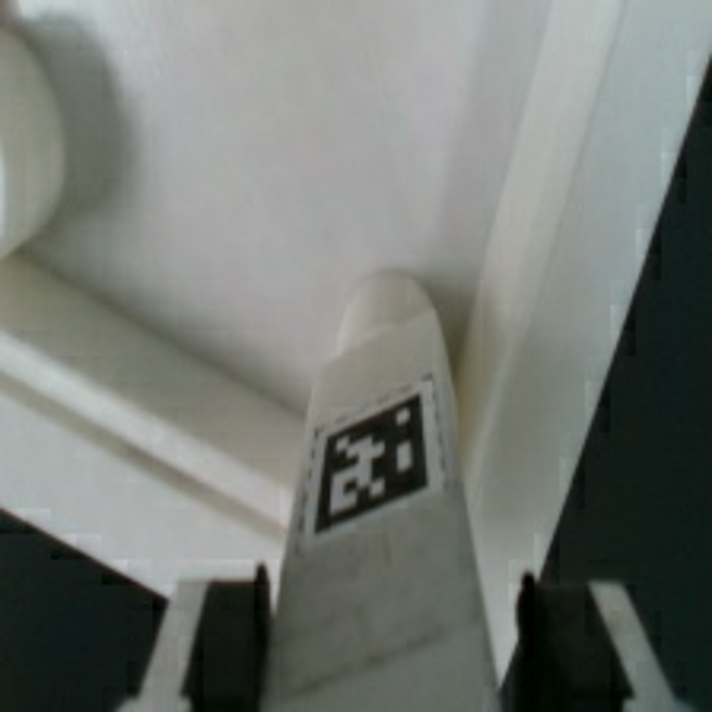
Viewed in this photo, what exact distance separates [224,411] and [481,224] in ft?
0.26

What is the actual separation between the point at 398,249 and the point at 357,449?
0.06 m

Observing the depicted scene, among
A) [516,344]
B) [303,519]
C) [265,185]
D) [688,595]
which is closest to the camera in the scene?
[303,519]

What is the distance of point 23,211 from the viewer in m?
0.13

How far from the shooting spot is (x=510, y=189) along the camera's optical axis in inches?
5.28

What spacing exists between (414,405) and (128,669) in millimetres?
140

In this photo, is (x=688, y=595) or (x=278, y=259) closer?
(x=278, y=259)

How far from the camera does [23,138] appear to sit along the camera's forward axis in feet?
0.41

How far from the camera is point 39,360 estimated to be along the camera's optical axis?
12.7 centimetres

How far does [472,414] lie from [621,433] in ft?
0.19

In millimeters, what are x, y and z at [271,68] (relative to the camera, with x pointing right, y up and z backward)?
(-24, 43, -135)

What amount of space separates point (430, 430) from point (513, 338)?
0.129ft

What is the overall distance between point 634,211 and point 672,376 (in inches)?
2.19

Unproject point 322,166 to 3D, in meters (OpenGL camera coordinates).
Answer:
(-0.011, 0.029, -0.140)

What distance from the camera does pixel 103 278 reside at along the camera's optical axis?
14.7 cm

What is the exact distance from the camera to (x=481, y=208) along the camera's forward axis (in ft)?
0.46

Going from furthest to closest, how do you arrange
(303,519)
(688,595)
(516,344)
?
(688,595)
(516,344)
(303,519)

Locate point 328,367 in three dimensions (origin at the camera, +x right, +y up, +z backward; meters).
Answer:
(-0.008, -0.002, -0.120)

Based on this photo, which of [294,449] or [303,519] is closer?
[303,519]

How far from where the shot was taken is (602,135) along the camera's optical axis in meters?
0.11

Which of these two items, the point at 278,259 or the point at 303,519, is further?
the point at 278,259

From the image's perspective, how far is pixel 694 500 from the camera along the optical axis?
16.0cm

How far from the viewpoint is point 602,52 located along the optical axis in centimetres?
10.6
